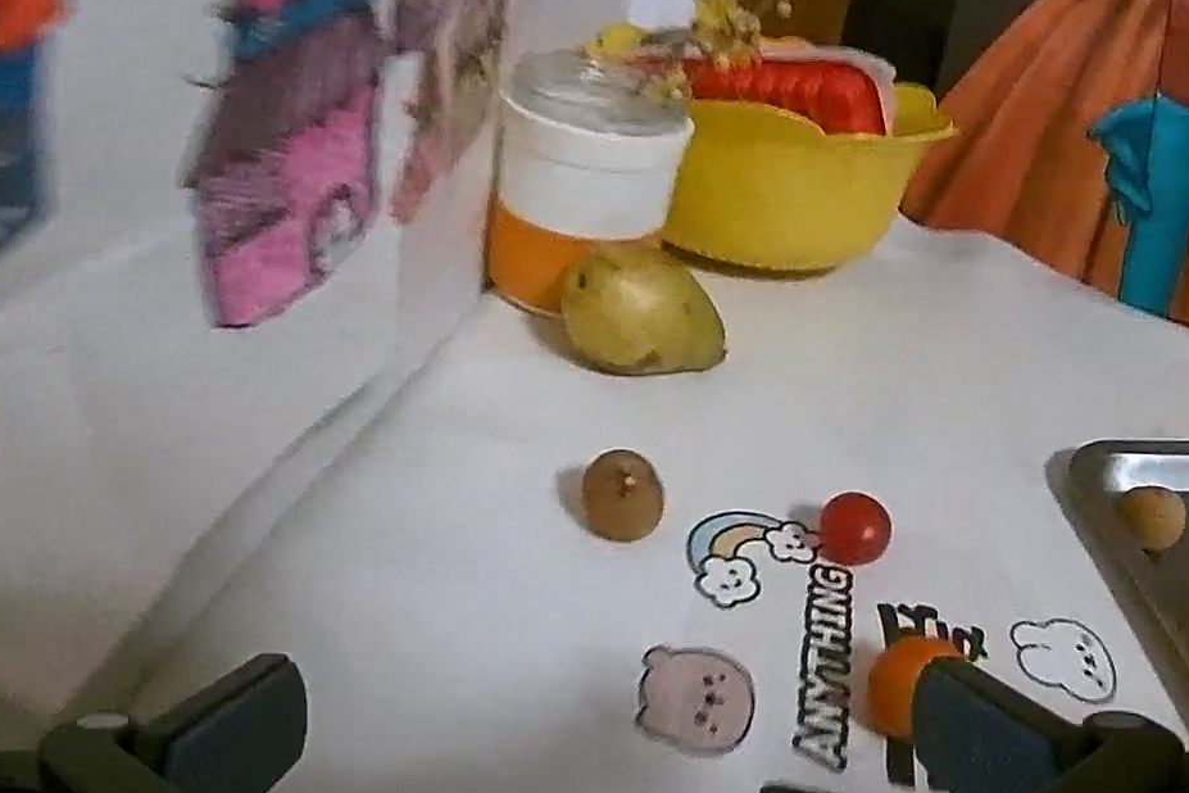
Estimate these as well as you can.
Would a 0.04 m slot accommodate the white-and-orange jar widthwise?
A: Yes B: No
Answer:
B
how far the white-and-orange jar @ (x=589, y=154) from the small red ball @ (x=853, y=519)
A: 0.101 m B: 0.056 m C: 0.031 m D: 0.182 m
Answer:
D
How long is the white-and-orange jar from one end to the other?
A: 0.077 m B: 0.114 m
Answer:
B
